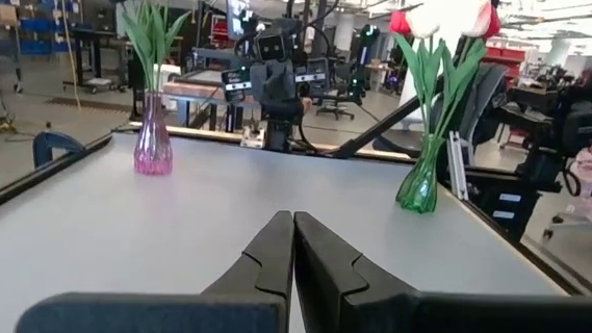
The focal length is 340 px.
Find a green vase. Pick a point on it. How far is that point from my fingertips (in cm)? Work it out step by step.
Where the fingertips would meet: at (295, 229), depth ≈ 11.0 cm
Green vase: at (418, 189), depth ≈ 56.7 cm
Forward = object depth − fingertip depth = 56.7 − 11.0 = 45.7 cm
Right of the fingertips ≈ 25.0 cm
Down from the fingertips ≈ 1.4 cm
Distance = √(forward² + right² + down²) = √(45.7² + 25.0² + 1.4²) = 52.1 cm
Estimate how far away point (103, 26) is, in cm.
506.8
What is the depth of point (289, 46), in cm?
56.1
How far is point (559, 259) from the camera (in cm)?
221.0
